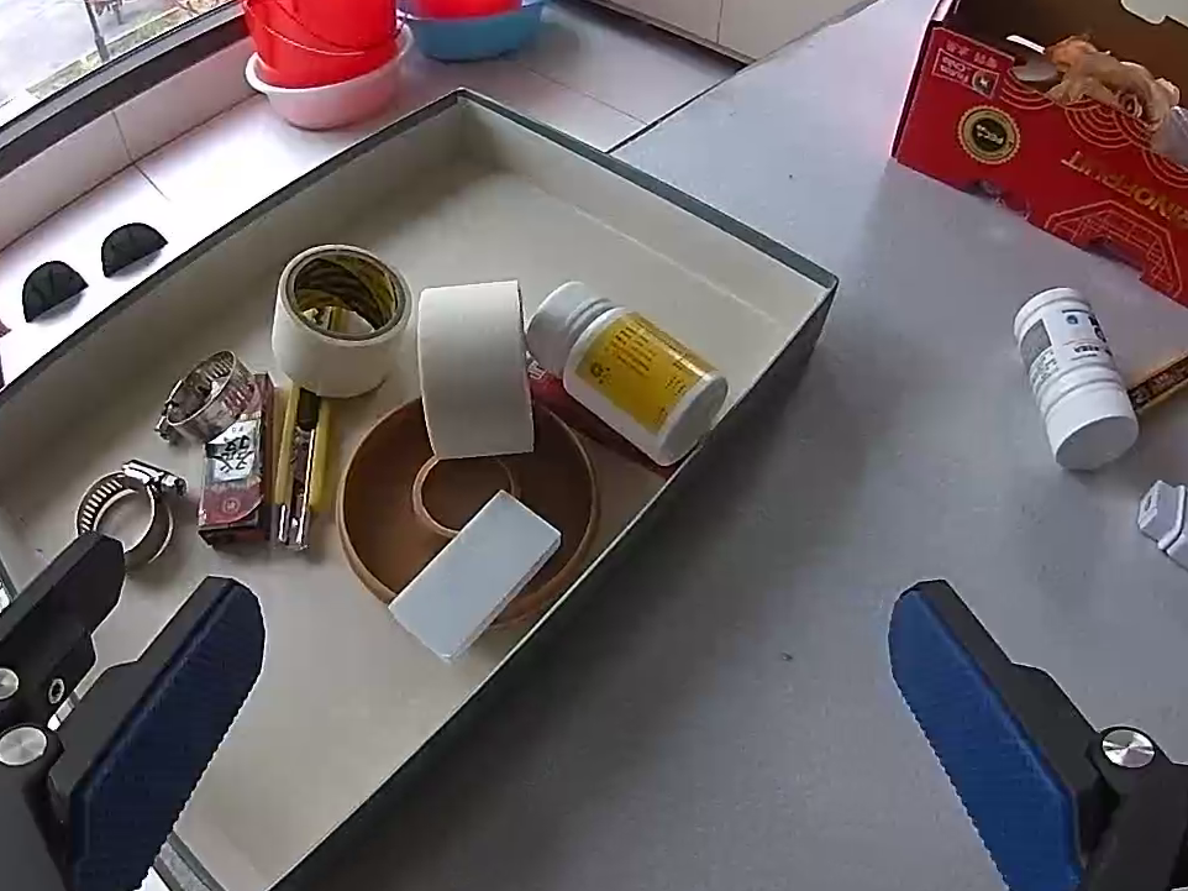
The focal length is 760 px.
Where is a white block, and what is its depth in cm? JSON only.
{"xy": [472, 575], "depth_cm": 20.5}
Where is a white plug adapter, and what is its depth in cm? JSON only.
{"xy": [1186, 529], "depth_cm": 22.6}
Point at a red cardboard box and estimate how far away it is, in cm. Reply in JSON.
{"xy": [1124, 164], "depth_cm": 30.5}
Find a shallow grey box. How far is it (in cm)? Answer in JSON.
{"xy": [766, 387], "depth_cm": 26.2}
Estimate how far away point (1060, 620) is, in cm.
22.4
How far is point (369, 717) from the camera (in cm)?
20.3
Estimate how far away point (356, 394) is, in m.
0.27
